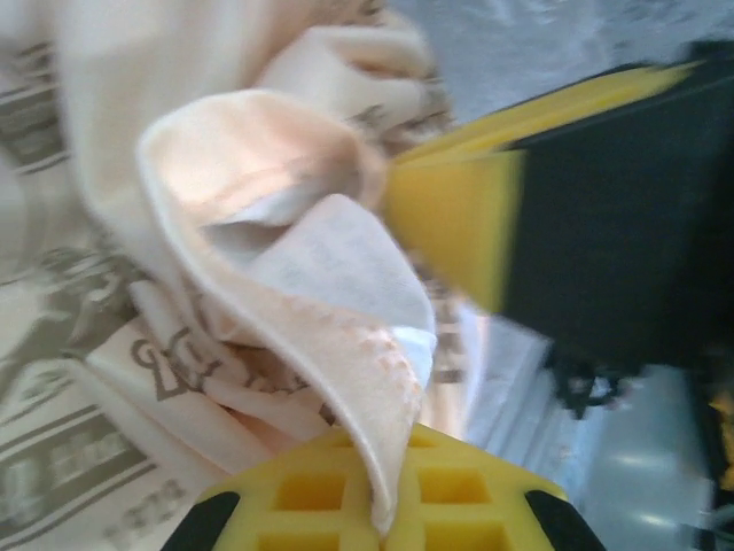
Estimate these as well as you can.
Which is nearest the camera out of pixel x=287, y=41 and pixel x=647, y=333?

pixel x=647, y=333

Which is nearest the camera out of pixel x=64, y=106 and pixel x=598, y=28?

pixel x=64, y=106

Which is nearest the camera out of pixel x=305, y=475 and pixel x=263, y=409?

pixel x=305, y=475

Depth of pixel x=622, y=332 from the viewer? Give it in meters. Digits only.

0.090

Say how far pixel x=64, y=106 is from pixel x=305, y=475. Give it in meters. Digits only.

0.098

